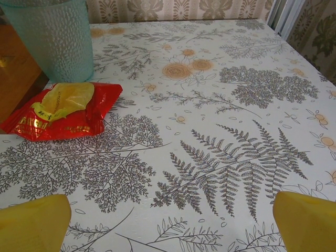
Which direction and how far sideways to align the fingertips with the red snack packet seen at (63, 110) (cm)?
10.2 centimetres left, approximately.
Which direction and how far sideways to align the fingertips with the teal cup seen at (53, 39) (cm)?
11.4 centimetres left, approximately.
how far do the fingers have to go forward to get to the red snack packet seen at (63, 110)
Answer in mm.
Roughly 116 millimetres ahead of the tips.
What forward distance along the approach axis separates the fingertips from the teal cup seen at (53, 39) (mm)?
Around 147 millimetres to go.
